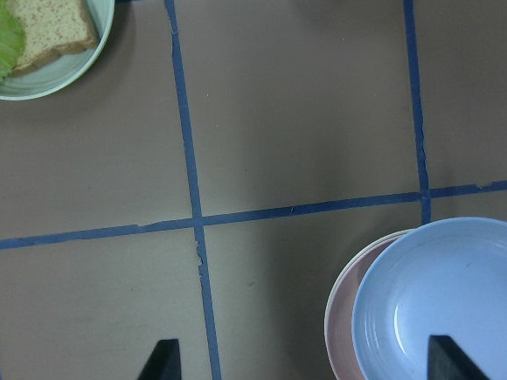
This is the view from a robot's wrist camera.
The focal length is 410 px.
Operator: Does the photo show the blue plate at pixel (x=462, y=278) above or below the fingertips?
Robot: Above
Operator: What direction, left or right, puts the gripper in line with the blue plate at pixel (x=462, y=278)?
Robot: right
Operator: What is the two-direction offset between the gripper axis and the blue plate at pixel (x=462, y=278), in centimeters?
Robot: right 18.7, then down 5.3
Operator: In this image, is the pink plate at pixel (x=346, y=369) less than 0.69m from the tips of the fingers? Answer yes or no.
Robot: Yes
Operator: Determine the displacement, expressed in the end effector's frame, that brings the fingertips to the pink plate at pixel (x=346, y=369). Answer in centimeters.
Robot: right 6.6, then down 14.7, then forward 24.8
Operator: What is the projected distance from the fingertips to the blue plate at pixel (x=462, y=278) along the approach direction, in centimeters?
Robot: 26.0
